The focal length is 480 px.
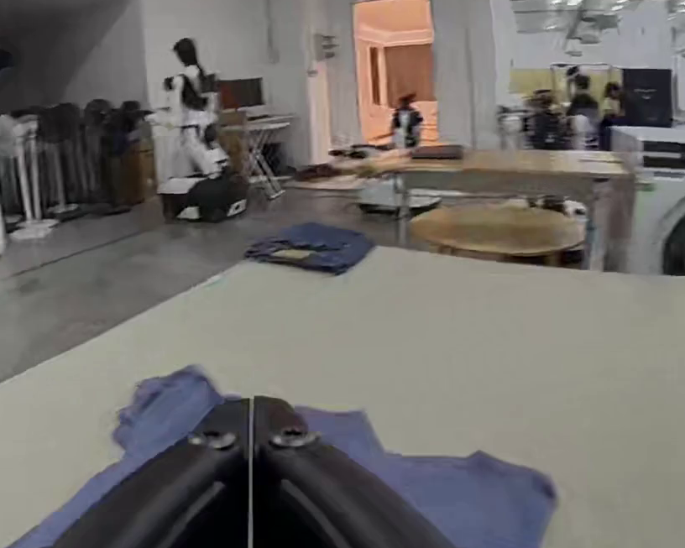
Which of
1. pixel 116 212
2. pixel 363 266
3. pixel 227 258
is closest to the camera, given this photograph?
pixel 363 266

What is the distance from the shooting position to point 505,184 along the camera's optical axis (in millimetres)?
1613

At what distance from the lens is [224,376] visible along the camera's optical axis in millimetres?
686

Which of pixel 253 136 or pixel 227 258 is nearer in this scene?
pixel 227 258

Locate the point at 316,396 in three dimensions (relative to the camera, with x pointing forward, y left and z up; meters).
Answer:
(0.647, 0.032, -0.168)

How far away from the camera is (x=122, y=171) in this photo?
4.363 m

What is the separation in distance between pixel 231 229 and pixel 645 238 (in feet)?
9.613

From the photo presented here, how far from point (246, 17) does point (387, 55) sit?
218.8 cm

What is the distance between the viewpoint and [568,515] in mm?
432

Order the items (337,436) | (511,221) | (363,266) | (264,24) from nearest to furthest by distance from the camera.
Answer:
(337,436) < (363,266) < (511,221) < (264,24)

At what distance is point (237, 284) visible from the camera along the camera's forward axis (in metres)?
1.020

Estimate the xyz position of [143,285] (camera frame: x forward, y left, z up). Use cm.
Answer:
(255.9, 112.0, -9.0)

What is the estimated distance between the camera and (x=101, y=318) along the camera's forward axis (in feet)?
6.975

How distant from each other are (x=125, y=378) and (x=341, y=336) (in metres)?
0.357

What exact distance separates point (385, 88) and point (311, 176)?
7.015 feet

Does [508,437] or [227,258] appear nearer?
[508,437]

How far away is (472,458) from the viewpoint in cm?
52.5

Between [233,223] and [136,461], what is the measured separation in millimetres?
3468

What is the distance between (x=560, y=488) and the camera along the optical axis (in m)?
0.470

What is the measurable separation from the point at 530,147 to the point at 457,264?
78.42 inches

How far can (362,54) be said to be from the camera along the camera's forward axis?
6422mm

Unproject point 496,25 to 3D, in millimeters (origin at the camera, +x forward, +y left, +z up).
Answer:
(5869, -2279, 3288)

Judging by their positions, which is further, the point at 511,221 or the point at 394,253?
the point at 511,221
